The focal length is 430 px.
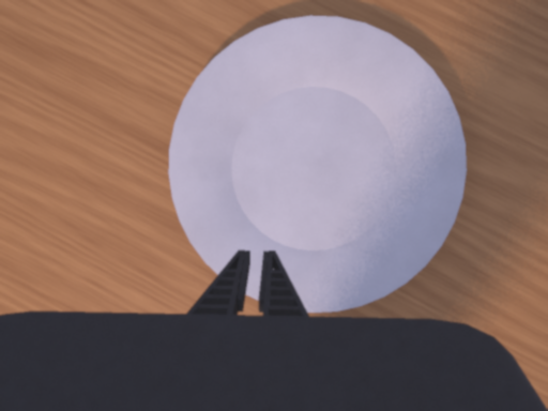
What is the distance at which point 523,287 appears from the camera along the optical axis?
12.20 inches

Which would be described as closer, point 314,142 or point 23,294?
point 314,142

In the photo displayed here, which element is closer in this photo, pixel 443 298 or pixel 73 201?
pixel 443 298

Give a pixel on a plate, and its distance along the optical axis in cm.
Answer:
(319, 160), 30.9 cm

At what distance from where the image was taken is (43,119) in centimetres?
33.3

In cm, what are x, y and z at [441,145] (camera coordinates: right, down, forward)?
(11.3, -4.1, 28.9)

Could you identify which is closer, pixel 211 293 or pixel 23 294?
pixel 211 293

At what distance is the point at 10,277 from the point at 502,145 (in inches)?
15.63

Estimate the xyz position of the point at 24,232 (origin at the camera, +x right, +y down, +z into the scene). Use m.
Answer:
(-0.204, 0.022, 0.350)

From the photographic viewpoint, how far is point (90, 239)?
344mm

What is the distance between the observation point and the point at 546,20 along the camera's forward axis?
0.923 ft

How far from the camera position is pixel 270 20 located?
0.990 ft

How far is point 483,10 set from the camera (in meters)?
0.285

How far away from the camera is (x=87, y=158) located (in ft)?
1.095

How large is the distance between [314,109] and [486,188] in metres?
0.134

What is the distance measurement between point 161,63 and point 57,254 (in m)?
0.175

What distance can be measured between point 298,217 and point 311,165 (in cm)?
4.0

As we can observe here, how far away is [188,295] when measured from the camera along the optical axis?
0.342 meters
